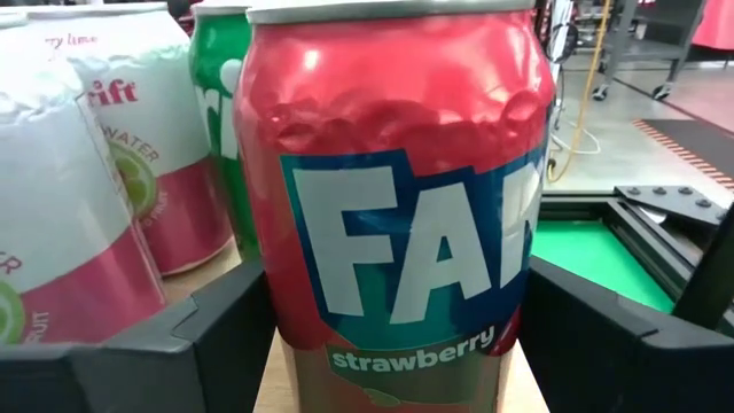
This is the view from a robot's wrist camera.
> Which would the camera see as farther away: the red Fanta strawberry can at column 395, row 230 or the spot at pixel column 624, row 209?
As for the red Fanta strawberry can at column 395, row 230 and the spot at pixel column 624, row 209, the farther away is the spot at pixel column 624, row 209.
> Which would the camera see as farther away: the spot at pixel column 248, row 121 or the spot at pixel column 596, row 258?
As for the spot at pixel column 248, row 121 and the spot at pixel column 596, row 258, the farther away is the spot at pixel column 596, row 258.
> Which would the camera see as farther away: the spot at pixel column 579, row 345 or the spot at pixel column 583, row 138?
As for the spot at pixel column 579, row 345 and the spot at pixel column 583, row 138, the farther away is the spot at pixel column 583, row 138.
